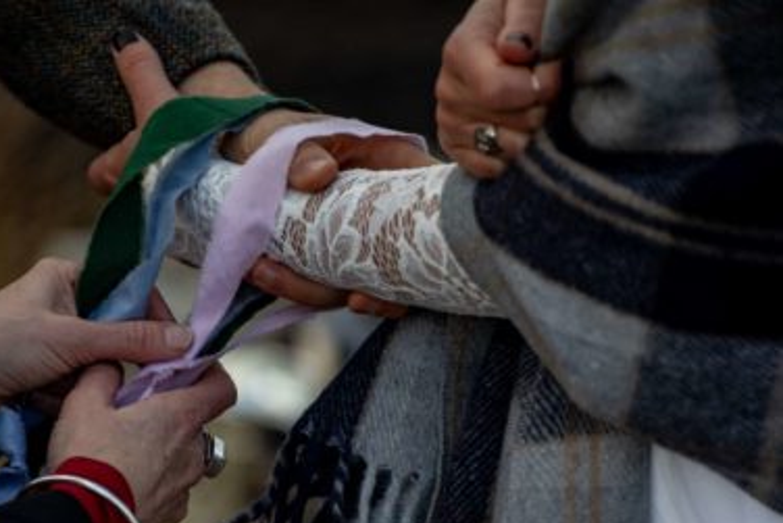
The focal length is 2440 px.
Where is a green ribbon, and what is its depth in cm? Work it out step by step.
Position in the image: (130, 194)
Opposite edges: (78, 307), (221, 98)
Size in the image = sqrt((221 - 78)^2 + (307 - 98)^2) = 253 px
Physical size ≈ 14.6 cm
Depth = focal length * physical size / size in the image = 2440 * 14.6 / 253 = 140.8 cm
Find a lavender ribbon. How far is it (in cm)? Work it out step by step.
Position in the image: (242, 253)
Opposite edges: (125, 405), (325, 119)
Size in the image = sqrt((325 - 125)^2 + (405 - 119)^2) = 349 px
Physical size ≈ 19.3 cm
Depth = focal length * physical size / size in the image = 2440 * 19.3 / 349 = 134.9 cm
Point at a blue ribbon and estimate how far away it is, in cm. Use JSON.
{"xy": [111, 309], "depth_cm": 141.4}
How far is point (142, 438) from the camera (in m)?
1.344
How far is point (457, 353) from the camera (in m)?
1.292
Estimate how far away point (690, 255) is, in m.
1.110
